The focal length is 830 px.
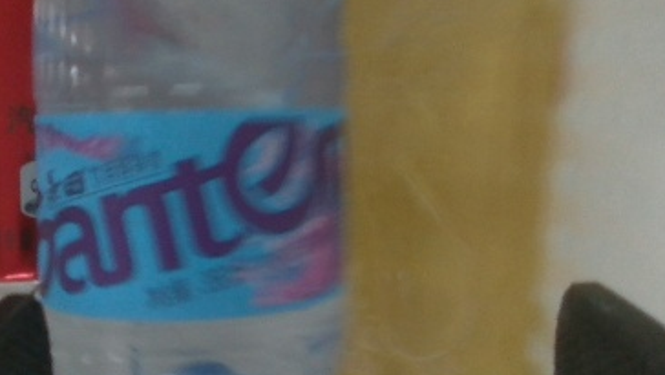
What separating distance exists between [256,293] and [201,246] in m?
0.015

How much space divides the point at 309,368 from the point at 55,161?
0.216 feet

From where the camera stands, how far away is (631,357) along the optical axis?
9.9cm

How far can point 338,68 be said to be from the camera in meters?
0.179

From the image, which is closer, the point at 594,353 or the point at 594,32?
the point at 594,353

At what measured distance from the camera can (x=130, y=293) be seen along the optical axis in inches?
6.13

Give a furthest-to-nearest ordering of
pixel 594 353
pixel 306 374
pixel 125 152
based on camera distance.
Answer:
pixel 306 374
pixel 125 152
pixel 594 353

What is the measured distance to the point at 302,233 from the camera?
0.531 ft

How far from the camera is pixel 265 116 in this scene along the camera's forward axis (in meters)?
0.155

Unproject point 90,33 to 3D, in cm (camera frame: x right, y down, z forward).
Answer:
(-4.7, -3.0, 15.5)

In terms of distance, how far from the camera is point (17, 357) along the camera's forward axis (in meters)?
0.104

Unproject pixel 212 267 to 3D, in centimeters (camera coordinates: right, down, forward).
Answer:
(-2.3, 1.5, 15.7)

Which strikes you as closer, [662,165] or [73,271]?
[73,271]

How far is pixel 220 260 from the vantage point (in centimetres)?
15.7

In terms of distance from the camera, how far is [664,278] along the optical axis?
0.269 m

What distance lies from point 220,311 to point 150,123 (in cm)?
3.8

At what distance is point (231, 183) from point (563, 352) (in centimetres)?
6.7
